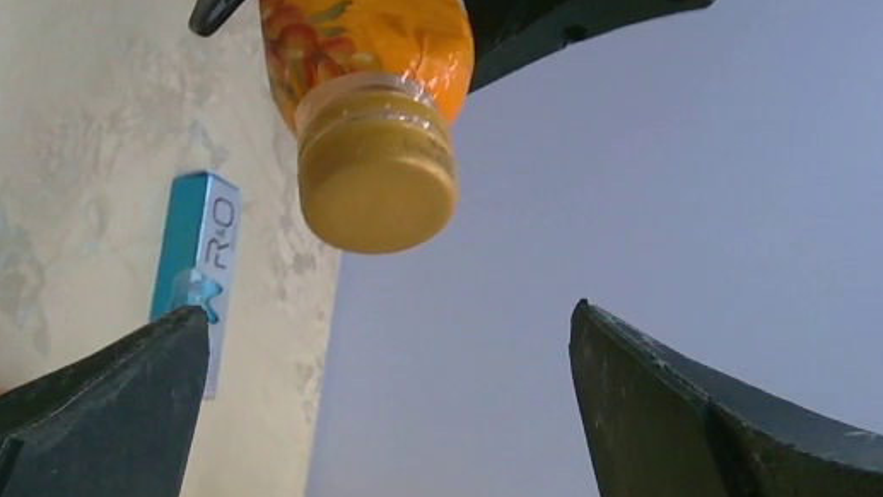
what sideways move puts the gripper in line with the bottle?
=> 5 mm to the left.
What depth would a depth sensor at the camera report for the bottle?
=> 171 mm.
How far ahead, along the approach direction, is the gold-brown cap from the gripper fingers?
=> 32 mm.
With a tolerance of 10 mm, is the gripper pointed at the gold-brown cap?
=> No.
